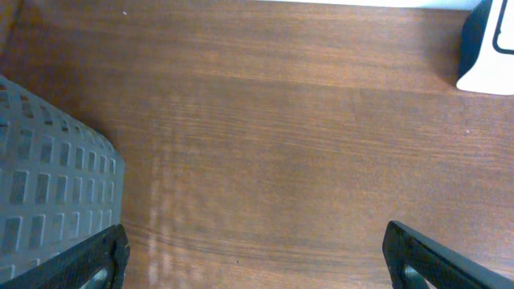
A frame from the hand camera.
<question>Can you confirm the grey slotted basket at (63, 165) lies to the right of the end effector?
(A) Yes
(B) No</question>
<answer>(B)</answer>
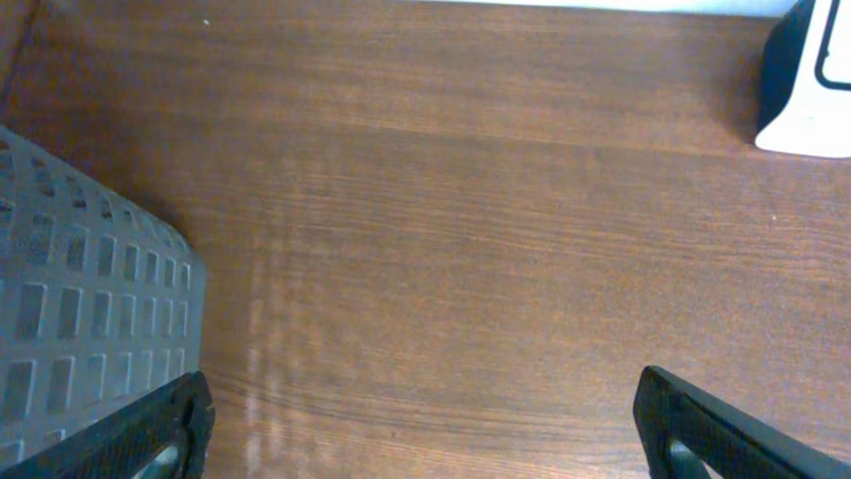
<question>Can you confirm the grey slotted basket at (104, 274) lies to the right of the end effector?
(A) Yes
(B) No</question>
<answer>(B)</answer>
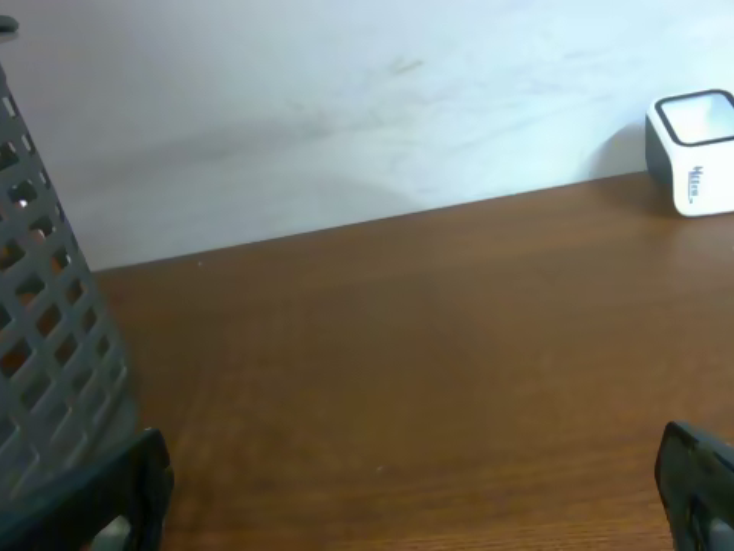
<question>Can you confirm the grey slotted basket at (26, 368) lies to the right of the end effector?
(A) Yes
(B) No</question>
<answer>(B)</answer>
